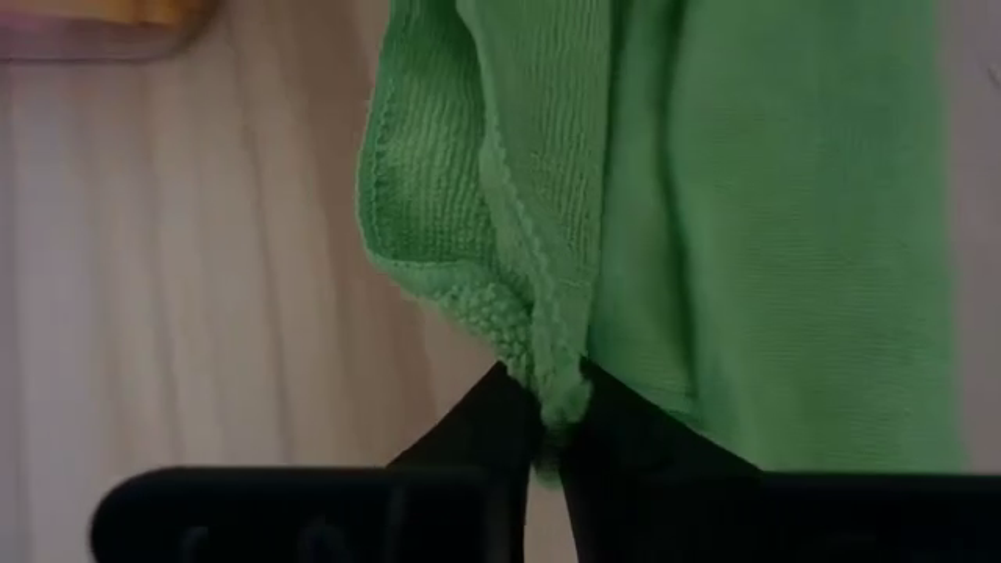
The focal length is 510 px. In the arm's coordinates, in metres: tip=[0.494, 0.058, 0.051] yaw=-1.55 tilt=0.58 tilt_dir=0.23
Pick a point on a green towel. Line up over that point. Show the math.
Green towel: at (704, 236)
Going straight down, the gripper lands at: (559, 382)
Offset right in the picture ≈ 0.045 m
Offset up in the picture ≈ 0.042 m
Picture right, in the arm's axes = (cos(yaw), sin(yaw)) = (cos(-1.55), sin(-1.55)) = (0.021, -1.000)
Picture up, in the arm's axes = (-sin(yaw), cos(yaw)) = (1.000, 0.021)
Move = offset right × picture right + offset up × picture up = 0.045 × (0.021, -1.000) + 0.042 × (1.000, 0.021) = (0.043, -0.044) m
Goal = tip + move = (0.494, 0.058) + (0.043, -0.044) = (0.537, 0.014) m
Distance to move = √(0.043² + (-0.044)²) = 0.062 m
Lined up before moving (within 0.02 m)? 0.062 ≥ 0.02, so no
